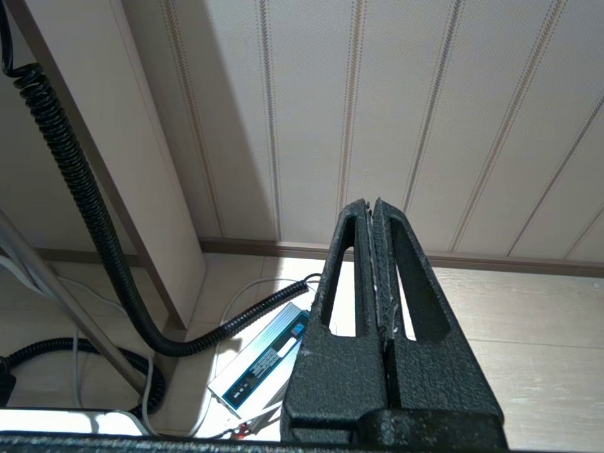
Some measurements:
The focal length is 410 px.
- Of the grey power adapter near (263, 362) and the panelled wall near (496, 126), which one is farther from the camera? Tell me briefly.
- It would be the grey power adapter.
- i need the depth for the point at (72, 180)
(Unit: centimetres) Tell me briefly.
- Maybe 42.9 cm.
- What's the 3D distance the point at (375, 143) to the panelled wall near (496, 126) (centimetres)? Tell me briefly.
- My estimate is 18.6 cm.
